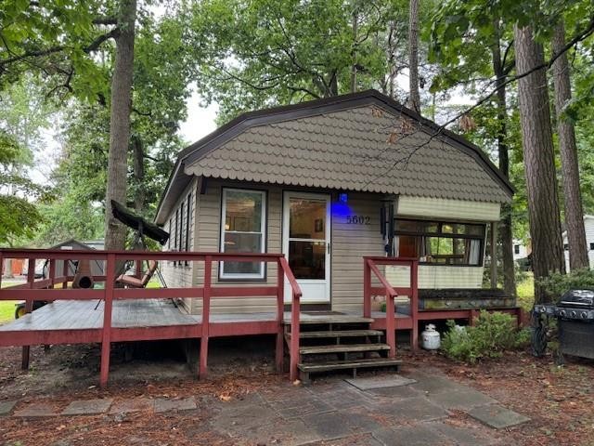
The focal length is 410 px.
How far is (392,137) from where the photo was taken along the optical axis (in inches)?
225

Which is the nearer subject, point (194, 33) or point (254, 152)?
point (254, 152)

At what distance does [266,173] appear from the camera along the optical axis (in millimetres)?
6320

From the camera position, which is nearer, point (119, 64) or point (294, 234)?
point (294, 234)

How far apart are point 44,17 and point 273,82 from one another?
12.6 m

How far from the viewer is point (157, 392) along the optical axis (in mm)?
4598

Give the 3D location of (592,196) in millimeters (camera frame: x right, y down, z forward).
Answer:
(11879, -1063, 16344)

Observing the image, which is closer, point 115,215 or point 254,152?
point 254,152

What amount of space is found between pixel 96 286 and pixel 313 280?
33.1ft

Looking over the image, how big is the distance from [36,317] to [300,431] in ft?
14.2

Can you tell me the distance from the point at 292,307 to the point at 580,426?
3070 mm

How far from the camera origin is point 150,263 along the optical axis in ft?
34.3

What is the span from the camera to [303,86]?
19.6 m

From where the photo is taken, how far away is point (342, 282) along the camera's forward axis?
23.5 feet

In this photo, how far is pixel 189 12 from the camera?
16.3 m

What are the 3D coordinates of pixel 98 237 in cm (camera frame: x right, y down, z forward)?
(-1789, 130, 3672)

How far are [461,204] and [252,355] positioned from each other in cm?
484

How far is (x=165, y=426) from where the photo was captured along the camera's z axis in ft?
11.9

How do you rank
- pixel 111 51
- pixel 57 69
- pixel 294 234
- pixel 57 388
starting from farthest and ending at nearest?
1. pixel 111 51
2. pixel 57 69
3. pixel 294 234
4. pixel 57 388

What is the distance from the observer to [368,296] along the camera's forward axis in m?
6.12

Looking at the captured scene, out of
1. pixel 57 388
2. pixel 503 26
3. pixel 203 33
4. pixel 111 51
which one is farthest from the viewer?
pixel 203 33

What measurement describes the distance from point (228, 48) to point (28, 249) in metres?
14.8

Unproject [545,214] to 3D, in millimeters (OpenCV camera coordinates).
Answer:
(4555, -162, 7461)
